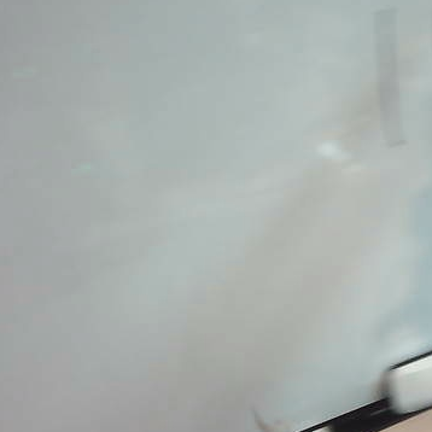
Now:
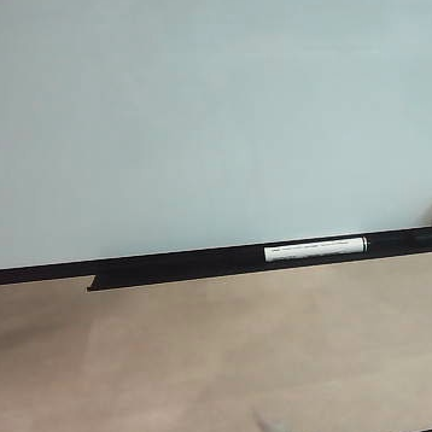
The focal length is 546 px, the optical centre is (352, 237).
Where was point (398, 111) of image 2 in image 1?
[335, 322]
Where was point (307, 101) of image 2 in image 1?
[255, 338]
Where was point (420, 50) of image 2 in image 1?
[343, 275]
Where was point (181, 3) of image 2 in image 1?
[134, 299]
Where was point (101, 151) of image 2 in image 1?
[80, 427]
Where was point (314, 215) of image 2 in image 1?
[278, 420]
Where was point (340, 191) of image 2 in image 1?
[297, 395]
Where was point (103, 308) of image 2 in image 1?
out of view
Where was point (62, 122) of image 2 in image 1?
[42, 416]
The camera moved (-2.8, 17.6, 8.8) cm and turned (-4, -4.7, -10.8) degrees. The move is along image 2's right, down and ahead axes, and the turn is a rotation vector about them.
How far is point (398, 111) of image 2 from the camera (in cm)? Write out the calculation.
Match in image 1: (335, 322)
Lens distortion: small
Without the rotation = (335, 322) rotated by (4, 4.7, 10.8) degrees = (368, 283)
Disparity in y = 283 - 111 = 172 px
Pixels from centre = 283 - 237 = 46 px
Depth = (focal length · move down - pixels from centre · move ahead) / disparity = (546 · 17.6 - 46 · 8.8) / 172 = (9609.6 - 404.8) / 172 = 9204.8 / 172 = 53.5 cm
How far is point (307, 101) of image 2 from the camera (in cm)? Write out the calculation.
Match in image 1: (255, 338)
Lens distortion: small
Without the rotation = (255, 338) rotated by (4, 4.7, 10.8) degrees = (288, 283)
Disparity in y = 283 - 101 = 182 px
Pixels from centre = 283 - 237 = 46 px
Depth = (focal length · move down - pixels from centre · move ahead) / disparity = (546 · 17.6 - 46 · 8.8) / 182 = (9609.6 - 404.8) / 182 = 9204.8 / 182 = 50.6 cm
